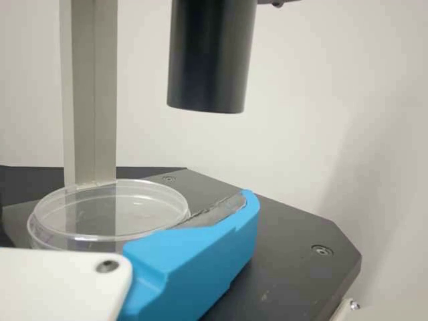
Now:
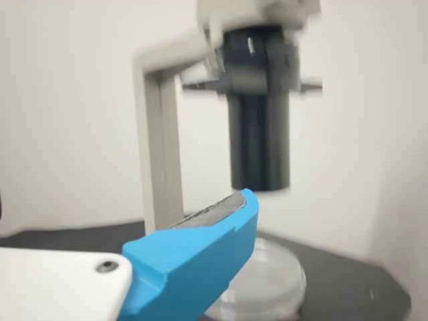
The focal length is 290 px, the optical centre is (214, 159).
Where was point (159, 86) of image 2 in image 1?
out of view
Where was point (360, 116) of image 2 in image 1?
[354, 13]
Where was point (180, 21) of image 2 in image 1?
out of view
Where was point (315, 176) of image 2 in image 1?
[287, 88]
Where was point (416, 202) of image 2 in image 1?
[394, 124]
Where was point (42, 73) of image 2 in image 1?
out of view
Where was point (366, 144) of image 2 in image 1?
[354, 52]
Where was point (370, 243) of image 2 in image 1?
[330, 166]
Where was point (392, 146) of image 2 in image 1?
[383, 55]
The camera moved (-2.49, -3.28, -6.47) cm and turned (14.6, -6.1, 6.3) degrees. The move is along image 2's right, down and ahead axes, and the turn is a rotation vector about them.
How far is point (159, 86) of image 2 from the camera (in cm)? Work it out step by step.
Match in image 1: out of view, so can't triangulate
Depth by eye ≈ 30.7 cm
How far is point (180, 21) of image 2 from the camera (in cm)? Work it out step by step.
Match in image 1: out of view, so can't triangulate
Depth by eye ≈ 64.2 cm
